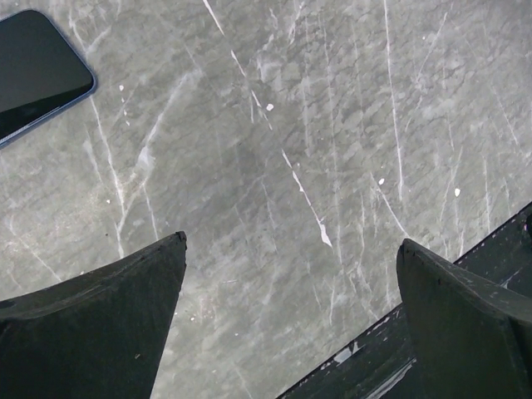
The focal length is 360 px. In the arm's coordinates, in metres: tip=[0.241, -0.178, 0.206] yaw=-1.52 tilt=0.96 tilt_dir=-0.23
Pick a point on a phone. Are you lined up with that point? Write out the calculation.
Phone: at (23, 75)
Where the gripper would land, going straight down: (222, 224)
Error right in the image ~ -0.151 m
Error up in the image ~ 0.114 m
Image right, in the arm's axes = (cos(yaw), sin(yaw)) = (cos(-1.52), sin(-1.52)) = (0.051, -0.999)
Image up, in the arm's axes = (-sin(yaw), cos(yaw)) = (0.999, 0.051)
Move = error right * image right + error up * image up = -0.151 * (0.051, -0.999) + 0.114 * (0.999, 0.051) = (0.106, 0.157) m
New position = tip + move = (0.241, -0.178) + (0.106, 0.157) = (0.347, -0.021) m
Length of the move = sqrt(0.106**2 + 0.157**2) = 0.189 m
Lined up (within 0.02 m)? 0.189 >= 0.02, so no
